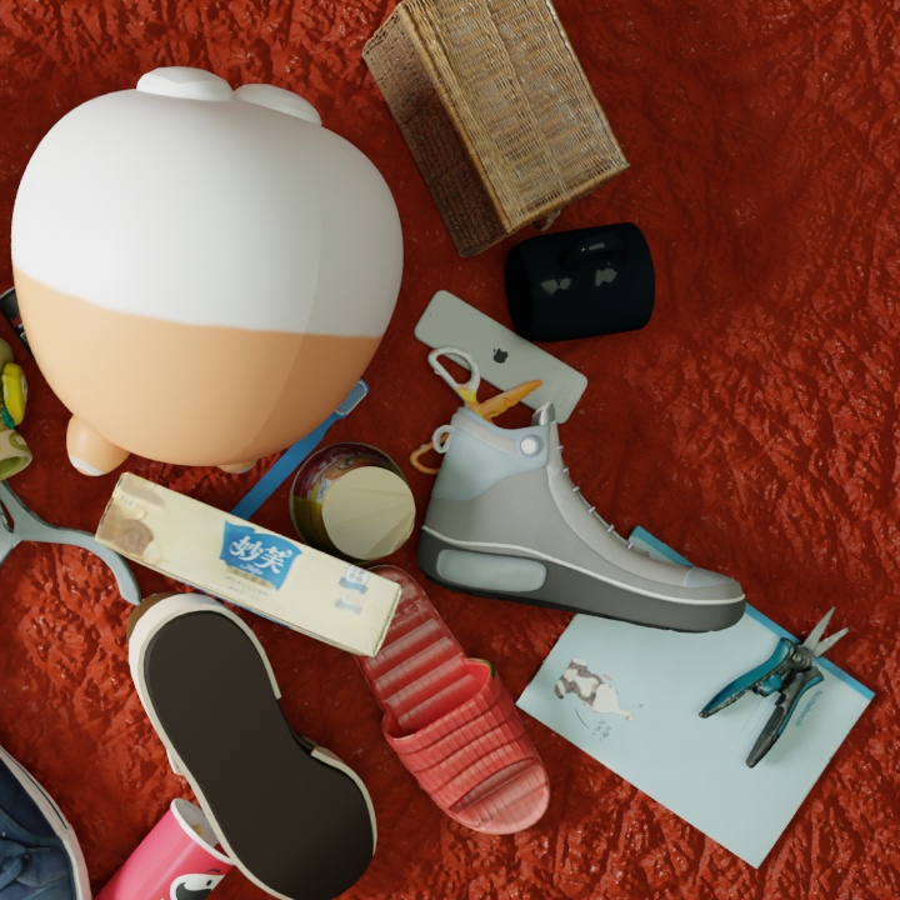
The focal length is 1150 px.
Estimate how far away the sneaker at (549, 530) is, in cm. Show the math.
Opposite edges: (419, 536), (744, 596)
True size across the line of sight ≈ 25.8 cm
Size in the image = √((744 - 419)² + (596 - 536)²) = 330 px
Distance from the camera = focal length · true size / size in the image = 1150 · 25.8 / 330 = 89.9 cm
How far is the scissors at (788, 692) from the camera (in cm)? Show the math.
Opposite edges: (833, 608), (748, 766)
True size across the line of sight ≈ 14.8 cm
Size in the image = √((833 - 748)² + (766 - 608)²) = 179 px
Distance from the camera = focal length · true size / size in the image = 1150 · 14.8 / 179 = 95.1 cm
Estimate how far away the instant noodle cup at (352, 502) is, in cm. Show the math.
Opposite edges: (289, 502), (414, 502)
True size across the line of sight ≈ 9.6 cm
Size in the image = 414 - 289 = 125 px
Distance from the camera = focal length · true size / size in the image = 1150 · 9.6 / 125 = 88.3 cm
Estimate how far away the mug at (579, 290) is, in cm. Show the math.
Opposite edges: (504, 282), (655, 282)
True size across the line of sight ≈ 11.6 cm
Size in the image = 655 - 504 = 151 px
Distance from the camera = focal length · true size / size in the image = 1150 · 11.6 / 151 = 88.3 cm
